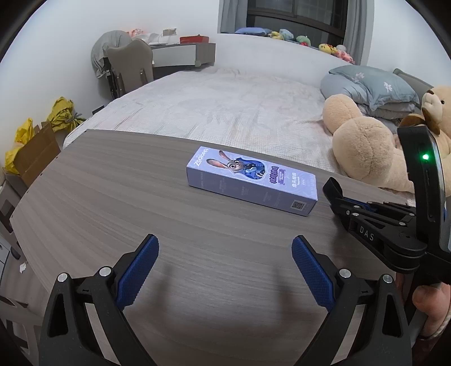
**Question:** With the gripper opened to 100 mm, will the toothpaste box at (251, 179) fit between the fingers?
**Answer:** Yes.

